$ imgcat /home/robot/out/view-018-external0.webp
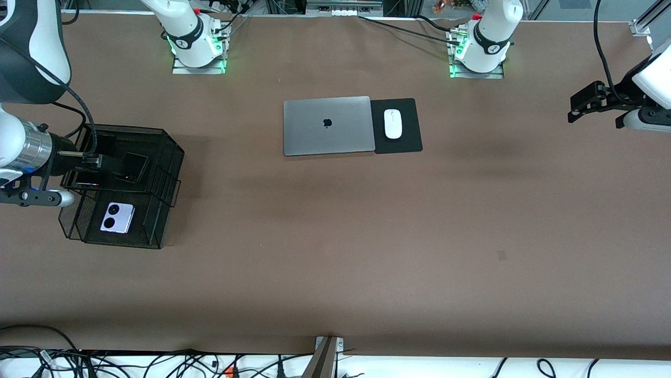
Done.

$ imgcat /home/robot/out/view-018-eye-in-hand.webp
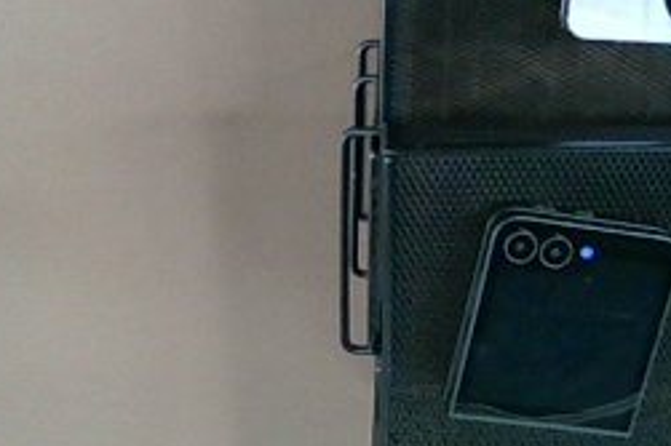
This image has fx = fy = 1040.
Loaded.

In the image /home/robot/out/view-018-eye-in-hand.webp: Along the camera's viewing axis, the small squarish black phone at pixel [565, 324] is 378 mm out.
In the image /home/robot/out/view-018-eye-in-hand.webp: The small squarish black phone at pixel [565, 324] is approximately 72 mm in width.
